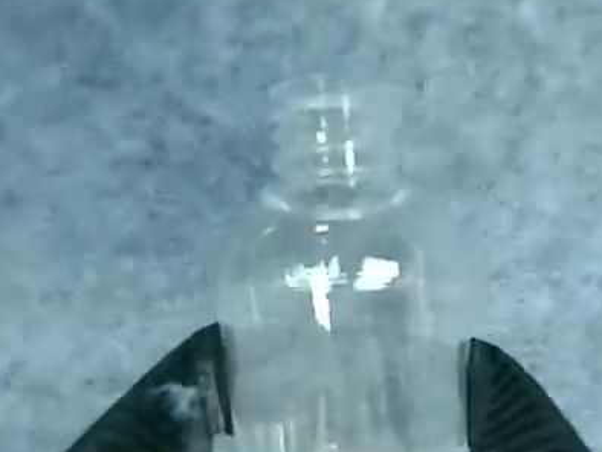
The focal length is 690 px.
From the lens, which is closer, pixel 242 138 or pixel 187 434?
pixel 187 434

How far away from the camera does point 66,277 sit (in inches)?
5.44

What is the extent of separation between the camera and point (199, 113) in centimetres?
12.4

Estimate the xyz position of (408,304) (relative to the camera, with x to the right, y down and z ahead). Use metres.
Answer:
(0.020, 0.014, 0.124)

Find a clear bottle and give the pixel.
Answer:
[326,272]

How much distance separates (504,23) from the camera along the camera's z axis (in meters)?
0.113

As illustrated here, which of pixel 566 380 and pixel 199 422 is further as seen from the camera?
pixel 566 380

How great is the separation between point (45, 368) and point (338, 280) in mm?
67

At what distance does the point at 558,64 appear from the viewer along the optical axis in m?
0.115

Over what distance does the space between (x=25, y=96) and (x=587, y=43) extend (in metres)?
0.098

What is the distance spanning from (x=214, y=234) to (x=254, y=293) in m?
0.014

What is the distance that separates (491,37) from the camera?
0.114m

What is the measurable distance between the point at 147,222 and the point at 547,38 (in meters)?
0.079

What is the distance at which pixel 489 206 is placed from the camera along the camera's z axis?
125 millimetres

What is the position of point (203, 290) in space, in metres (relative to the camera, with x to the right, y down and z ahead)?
(-0.019, 0.013, 0.136)

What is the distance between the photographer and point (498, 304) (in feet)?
0.434

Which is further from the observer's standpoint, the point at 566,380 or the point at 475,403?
the point at 566,380

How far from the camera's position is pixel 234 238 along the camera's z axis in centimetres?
12.9
